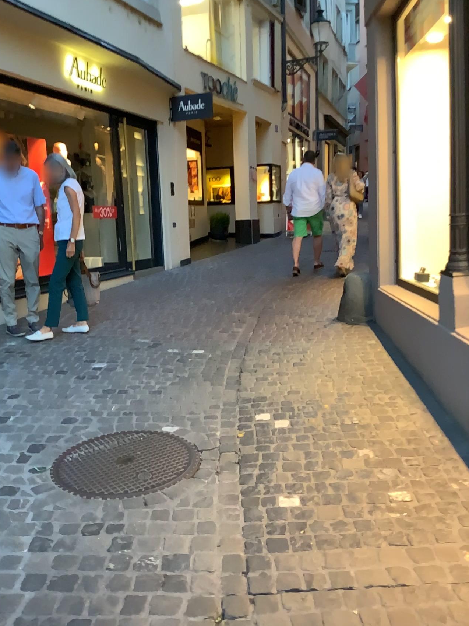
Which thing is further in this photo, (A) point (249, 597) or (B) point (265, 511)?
(B) point (265, 511)

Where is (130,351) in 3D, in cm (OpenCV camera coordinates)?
(-84, 31, 475)

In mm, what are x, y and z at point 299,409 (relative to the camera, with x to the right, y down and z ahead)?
(388, 579, 3546)

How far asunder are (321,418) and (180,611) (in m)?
1.67

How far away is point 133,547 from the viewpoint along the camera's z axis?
2251mm

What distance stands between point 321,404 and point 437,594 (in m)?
1.71

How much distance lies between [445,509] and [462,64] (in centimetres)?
223

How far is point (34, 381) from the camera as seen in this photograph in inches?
159

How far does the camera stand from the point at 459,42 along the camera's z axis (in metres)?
3.08

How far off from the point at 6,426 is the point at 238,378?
1557mm

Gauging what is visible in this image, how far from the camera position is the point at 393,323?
454cm

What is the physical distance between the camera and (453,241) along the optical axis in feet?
10.6

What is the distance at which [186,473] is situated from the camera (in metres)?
2.84

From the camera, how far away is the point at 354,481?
2675 millimetres

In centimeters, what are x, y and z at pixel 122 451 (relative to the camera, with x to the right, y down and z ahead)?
(-58, 72, 307)

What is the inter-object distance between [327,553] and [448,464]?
2.96 ft

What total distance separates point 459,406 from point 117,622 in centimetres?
206

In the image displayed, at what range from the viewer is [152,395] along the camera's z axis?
12.6 feet

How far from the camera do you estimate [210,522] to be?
242 cm
